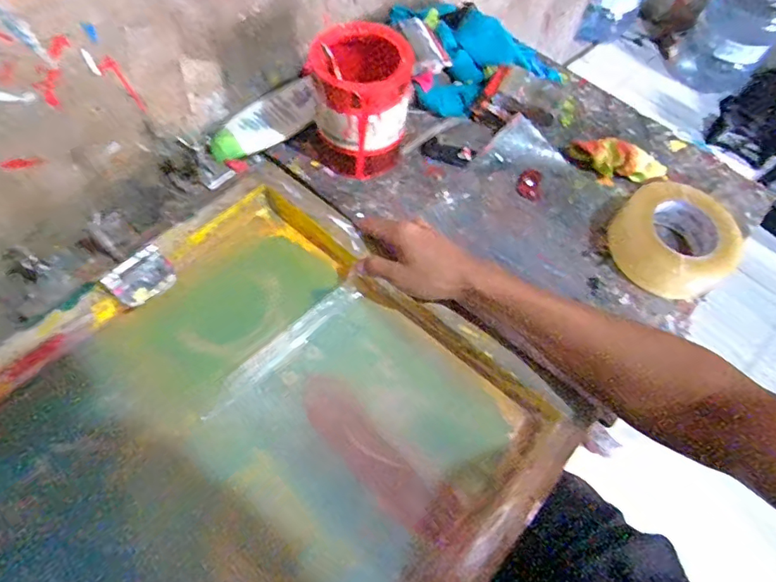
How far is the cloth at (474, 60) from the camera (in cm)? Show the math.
Opposite edges: (389, 12), (562, 80)
Real span ≈ 26.4 cm
Span in pixels = √((562 - 389)² + (80 - 12)²) = 186 px
Focal length ≈ 500 px
Depth = focal length × real span / span in pixels = 500 × 26.4 / 186 = 71.0 cm
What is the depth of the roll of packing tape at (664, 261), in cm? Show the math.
Opposite edges: (631, 195), (719, 283)
Real span ≈ 14.4 cm
Span in pixels = √((719 - 631)² + (283 - 195)²) = 124 px
Depth = focal length × real span / span in pixels = 500 × 14.4 / 124 = 58.1 cm
